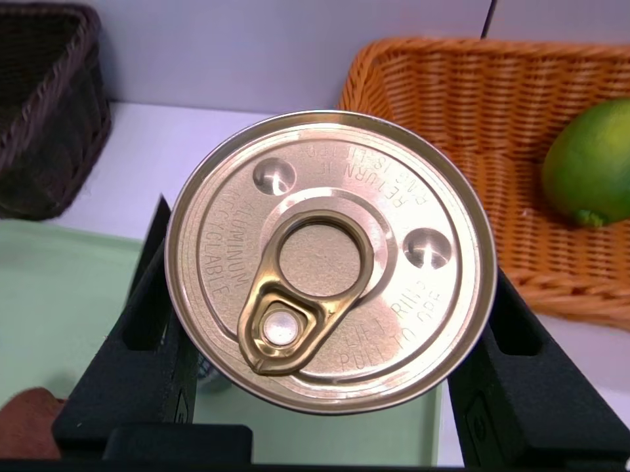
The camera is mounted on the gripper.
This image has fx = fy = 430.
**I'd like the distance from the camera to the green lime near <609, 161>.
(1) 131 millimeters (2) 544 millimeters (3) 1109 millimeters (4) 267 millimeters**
4

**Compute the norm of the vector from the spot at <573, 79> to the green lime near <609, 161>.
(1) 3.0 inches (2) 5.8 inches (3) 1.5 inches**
1

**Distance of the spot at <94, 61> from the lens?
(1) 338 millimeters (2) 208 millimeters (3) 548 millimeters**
1

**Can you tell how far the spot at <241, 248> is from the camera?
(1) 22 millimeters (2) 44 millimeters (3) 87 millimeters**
3

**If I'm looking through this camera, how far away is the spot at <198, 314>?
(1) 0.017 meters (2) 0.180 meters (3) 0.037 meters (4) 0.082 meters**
4

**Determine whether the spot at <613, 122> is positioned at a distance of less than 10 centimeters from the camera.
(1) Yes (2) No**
2

